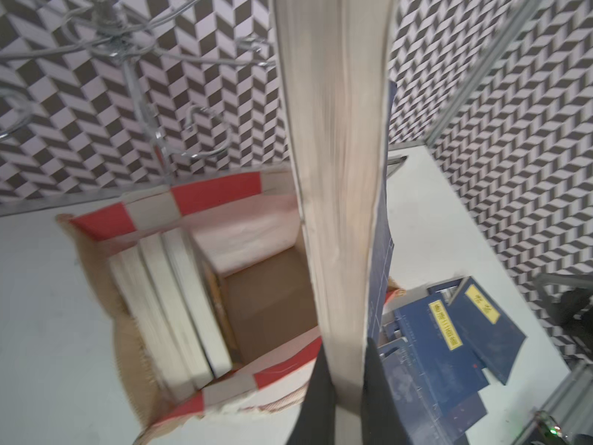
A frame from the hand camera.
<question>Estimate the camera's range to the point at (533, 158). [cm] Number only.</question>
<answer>55.3</answer>
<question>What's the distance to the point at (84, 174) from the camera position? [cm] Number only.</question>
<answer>50.2</answer>
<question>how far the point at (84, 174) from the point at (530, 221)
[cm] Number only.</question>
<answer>99.8</answer>
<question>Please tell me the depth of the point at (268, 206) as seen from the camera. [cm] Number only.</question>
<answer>34.1</answer>
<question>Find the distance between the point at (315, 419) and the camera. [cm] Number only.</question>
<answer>6.1</answer>
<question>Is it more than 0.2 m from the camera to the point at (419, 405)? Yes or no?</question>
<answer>Yes</answer>
